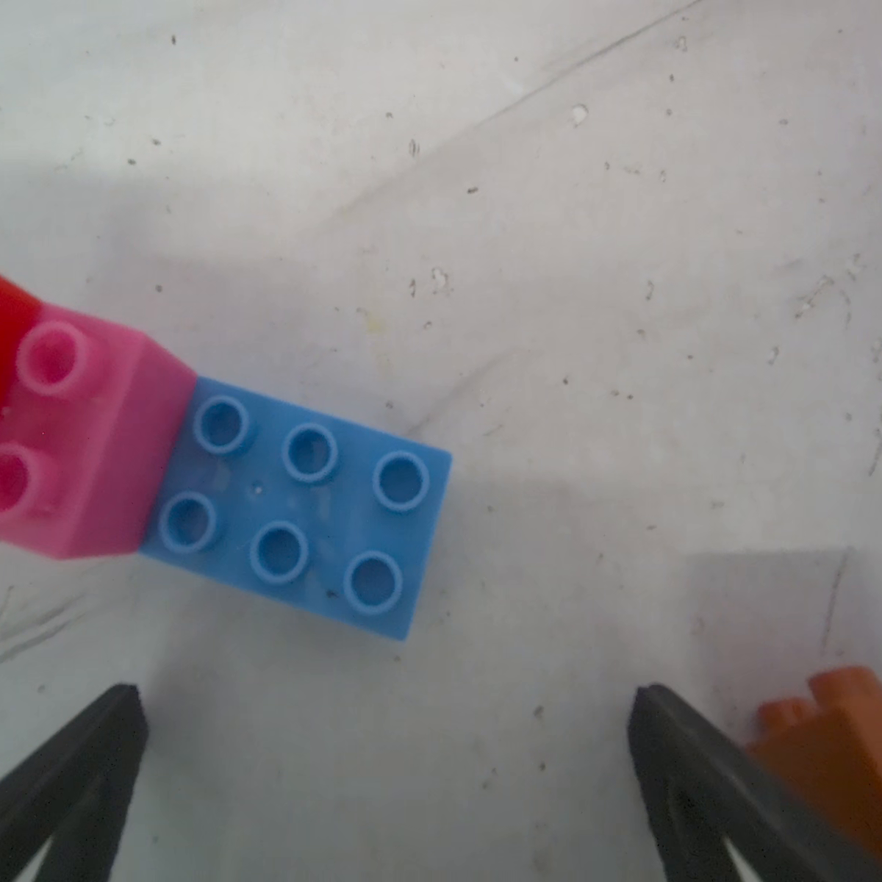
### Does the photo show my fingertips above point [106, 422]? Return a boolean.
False.

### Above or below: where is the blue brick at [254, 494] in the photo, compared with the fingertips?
In the photo, the blue brick at [254, 494] is above the fingertips.

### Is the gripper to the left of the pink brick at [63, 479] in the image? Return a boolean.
False

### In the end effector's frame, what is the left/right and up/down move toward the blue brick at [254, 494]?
Move 0.9 inches to the left and 1.6 inches up.

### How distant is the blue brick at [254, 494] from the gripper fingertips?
I estimate 1.9 inches.

